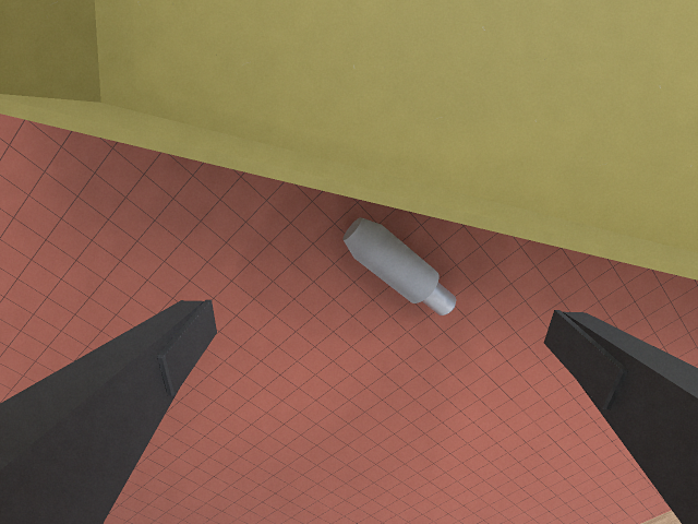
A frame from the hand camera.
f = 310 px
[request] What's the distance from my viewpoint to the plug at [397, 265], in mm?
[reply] 103 mm
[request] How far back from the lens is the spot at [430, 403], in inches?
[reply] 5.9 in
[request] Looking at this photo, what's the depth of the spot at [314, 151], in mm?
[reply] 98 mm
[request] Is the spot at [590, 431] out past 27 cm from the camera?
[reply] no
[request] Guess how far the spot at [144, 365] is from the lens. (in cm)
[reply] 6.6 cm
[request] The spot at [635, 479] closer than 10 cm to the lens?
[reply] no
